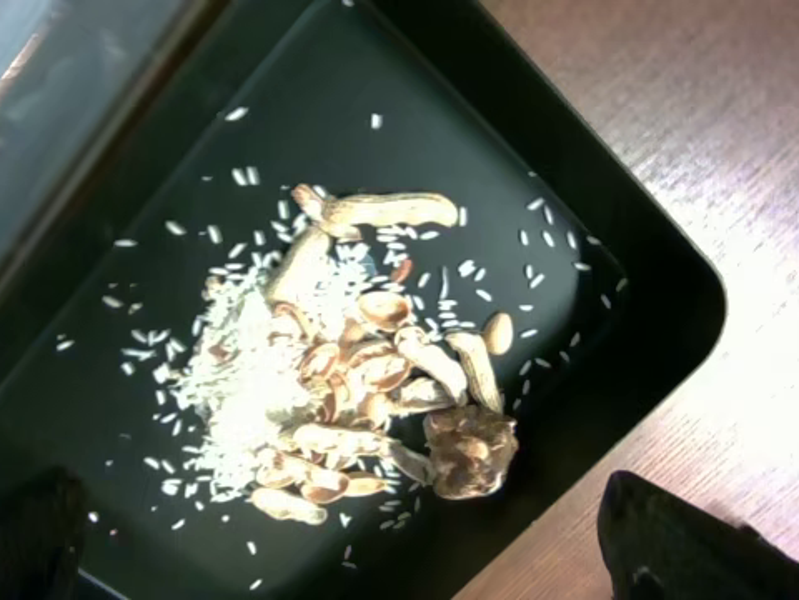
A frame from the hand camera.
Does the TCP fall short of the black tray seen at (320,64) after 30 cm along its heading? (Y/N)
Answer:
N
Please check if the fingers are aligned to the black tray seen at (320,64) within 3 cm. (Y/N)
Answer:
N
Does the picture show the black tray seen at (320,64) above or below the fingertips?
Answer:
above
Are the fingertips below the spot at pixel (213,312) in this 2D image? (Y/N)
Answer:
Y
